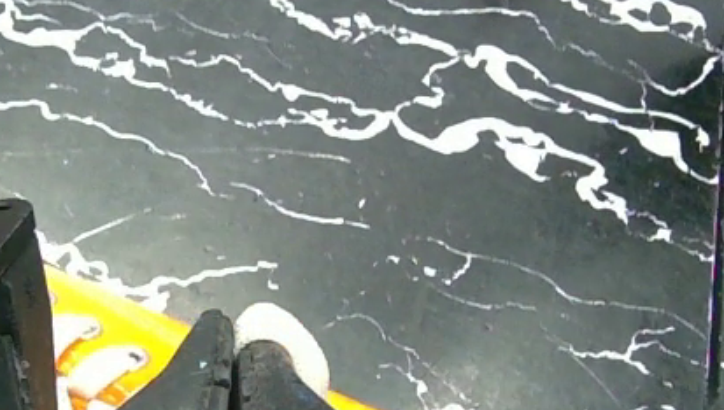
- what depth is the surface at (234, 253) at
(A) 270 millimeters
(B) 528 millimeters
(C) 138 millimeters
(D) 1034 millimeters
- A
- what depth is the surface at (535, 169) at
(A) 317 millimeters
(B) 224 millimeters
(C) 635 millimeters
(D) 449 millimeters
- A
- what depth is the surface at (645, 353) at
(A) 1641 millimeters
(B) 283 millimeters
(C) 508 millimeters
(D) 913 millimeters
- B
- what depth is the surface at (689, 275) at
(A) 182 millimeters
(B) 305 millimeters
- B
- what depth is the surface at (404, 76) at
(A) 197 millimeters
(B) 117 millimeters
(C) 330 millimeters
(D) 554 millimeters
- C
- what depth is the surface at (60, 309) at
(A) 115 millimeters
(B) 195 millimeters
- B
